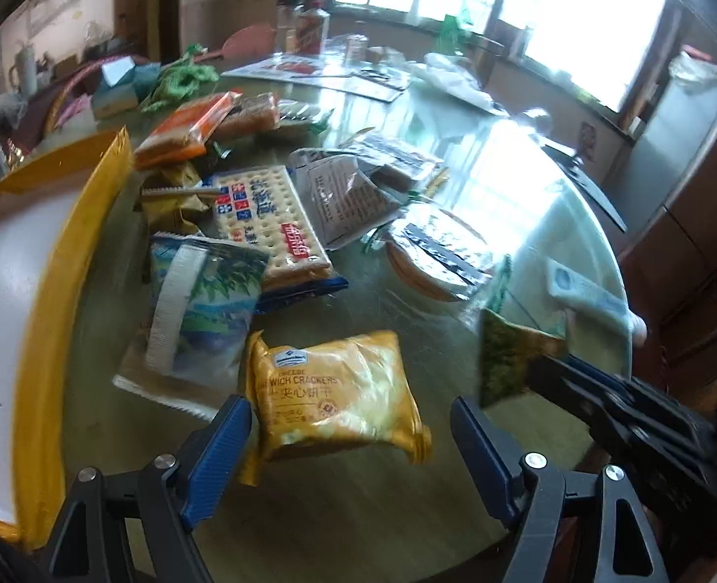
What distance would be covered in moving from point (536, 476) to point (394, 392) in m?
0.070

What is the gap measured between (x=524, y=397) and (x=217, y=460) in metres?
0.200

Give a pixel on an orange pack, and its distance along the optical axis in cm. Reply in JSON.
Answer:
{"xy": [182, 127], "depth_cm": 17.4}

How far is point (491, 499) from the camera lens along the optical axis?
0.211 feet

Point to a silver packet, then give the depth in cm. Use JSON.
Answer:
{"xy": [336, 189], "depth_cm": 19.0}

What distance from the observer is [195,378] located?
11.5 centimetres

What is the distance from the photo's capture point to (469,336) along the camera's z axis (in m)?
0.209

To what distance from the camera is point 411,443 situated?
0.111 metres

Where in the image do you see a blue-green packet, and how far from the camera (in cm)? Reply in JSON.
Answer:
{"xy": [207, 298], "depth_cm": 12.5}

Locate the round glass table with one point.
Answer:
(379, 516)

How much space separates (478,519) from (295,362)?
0.147m

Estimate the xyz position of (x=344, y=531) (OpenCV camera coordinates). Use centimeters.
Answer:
(-0.7, 12.5, 12.4)

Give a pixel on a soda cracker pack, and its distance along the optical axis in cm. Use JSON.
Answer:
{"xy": [271, 219], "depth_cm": 17.1}

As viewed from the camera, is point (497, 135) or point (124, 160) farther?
point (497, 135)

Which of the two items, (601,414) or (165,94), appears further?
(165,94)

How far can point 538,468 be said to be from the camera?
0.200ft

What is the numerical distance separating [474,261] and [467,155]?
0.808 ft

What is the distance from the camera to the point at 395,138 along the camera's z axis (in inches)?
10.64

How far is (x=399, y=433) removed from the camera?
0.363 feet

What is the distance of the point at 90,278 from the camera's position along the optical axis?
175 millimetres

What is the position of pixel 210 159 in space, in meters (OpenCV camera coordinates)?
(-0.115, -0.107, 0.206)

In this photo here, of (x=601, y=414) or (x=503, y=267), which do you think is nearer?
(x=601, y=414)
